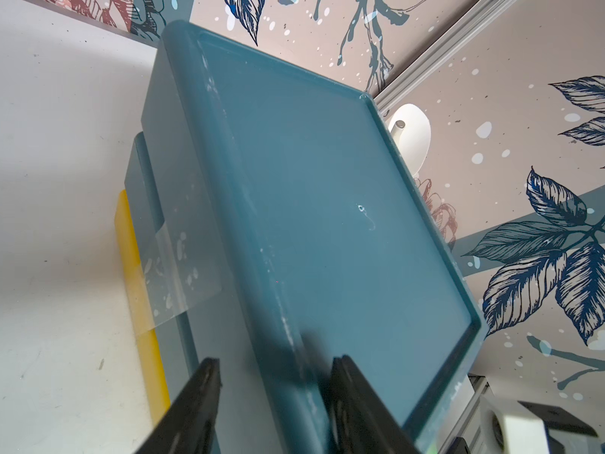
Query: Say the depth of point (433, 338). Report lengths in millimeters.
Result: approximately 160 mm
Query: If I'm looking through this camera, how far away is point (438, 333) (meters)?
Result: approximately 0.165 m
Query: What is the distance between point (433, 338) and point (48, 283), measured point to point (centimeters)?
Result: approximately 30.9 cm
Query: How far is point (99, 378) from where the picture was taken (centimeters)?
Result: approximately 20.8 cm
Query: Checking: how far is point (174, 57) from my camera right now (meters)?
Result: approximately 0.114 m
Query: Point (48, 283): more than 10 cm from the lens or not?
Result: yes
